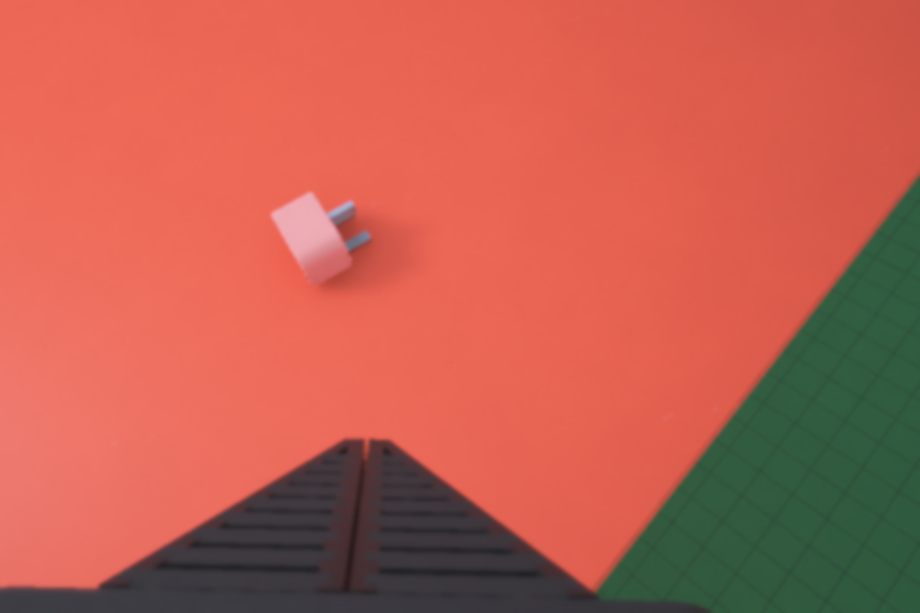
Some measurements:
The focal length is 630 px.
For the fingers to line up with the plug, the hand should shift 3.5 cm to the left.
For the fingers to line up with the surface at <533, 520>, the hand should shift 7.0 cm to the right.
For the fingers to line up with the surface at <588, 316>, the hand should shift 10.7 cm to the right.
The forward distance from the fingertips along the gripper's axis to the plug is 22.9 cm.
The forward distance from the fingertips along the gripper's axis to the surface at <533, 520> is 14.6 cm.
